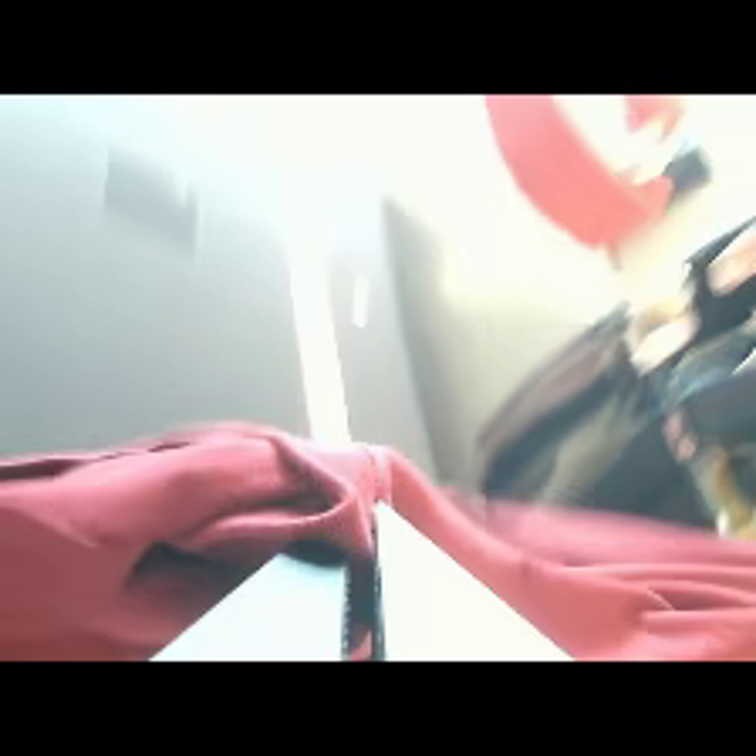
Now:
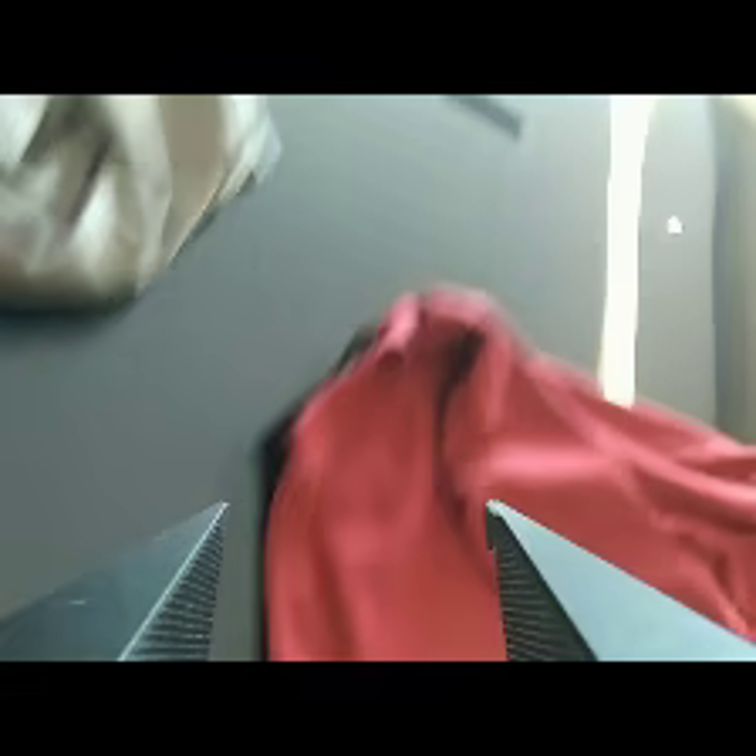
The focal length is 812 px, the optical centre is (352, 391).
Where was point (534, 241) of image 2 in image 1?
[38, 317]
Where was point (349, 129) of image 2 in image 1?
out of view
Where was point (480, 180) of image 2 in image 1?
out of view
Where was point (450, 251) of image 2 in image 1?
out of view
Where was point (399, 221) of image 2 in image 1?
out of view
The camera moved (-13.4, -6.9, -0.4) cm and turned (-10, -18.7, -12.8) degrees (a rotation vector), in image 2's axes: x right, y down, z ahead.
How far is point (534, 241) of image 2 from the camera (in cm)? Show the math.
In image 1: (38, 317)
Lens distortion: small
Without the rotation = (38, 317) rotated by (10, 18.7, 12.8) degrees = (349, 142)
Disparity in x = 349 - 534 = -185 px
Pixels from centre = 349 - 352 = -3 px
Depth = (focal length * move right - pixels from centre * move ahead) / disparity = (812 * (-13.4) - (-3) * (-0.4)) / (-185) = (-10880.8 - 1.2) / (-185) = -10882 / (-185) = 58.8 cm
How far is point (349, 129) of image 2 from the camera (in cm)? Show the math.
In image 1: out of view, so can't triangulate
Depth by eye ~ 53.8 cm
